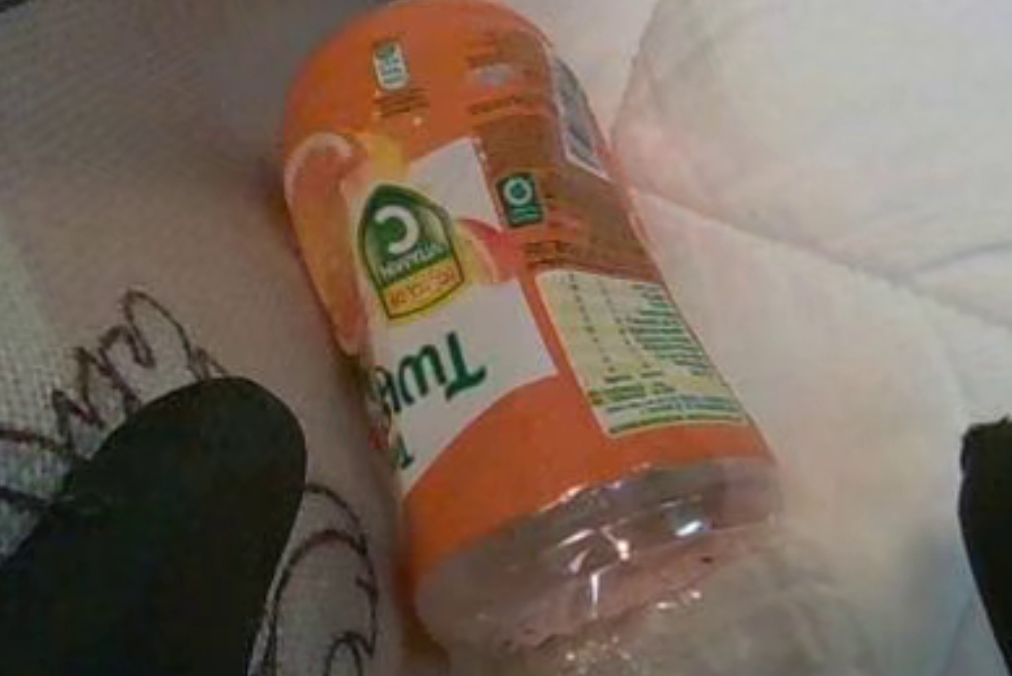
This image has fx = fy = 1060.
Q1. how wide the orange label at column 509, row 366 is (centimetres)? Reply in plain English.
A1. For the orange label at column 509, row 366, the width is 4.3 cm.

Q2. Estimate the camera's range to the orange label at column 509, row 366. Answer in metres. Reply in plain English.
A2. Relative to the camera, the orange label at column 509, row 366 sits at a depth of 0.128 m.

